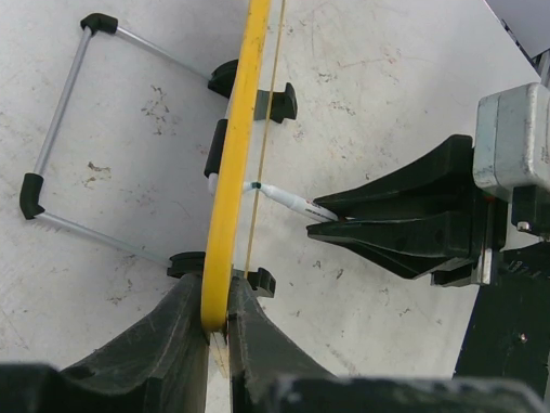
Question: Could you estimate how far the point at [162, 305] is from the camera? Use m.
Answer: 0.11

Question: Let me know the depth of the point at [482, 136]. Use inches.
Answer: 8

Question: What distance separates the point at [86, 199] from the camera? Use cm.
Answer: 29

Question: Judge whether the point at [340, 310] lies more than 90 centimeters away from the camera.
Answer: no

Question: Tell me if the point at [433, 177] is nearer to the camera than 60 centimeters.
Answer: yes

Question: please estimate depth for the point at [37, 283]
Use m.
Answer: 0.25

